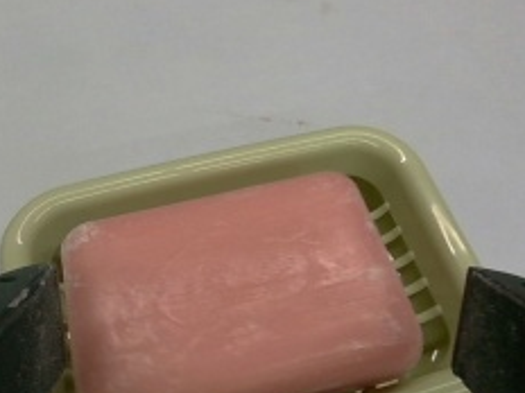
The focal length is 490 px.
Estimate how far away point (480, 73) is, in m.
0.202
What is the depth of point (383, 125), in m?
0.191
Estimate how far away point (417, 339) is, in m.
0.110
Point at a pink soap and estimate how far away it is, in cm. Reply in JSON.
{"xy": [241, 317], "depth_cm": 10.9}
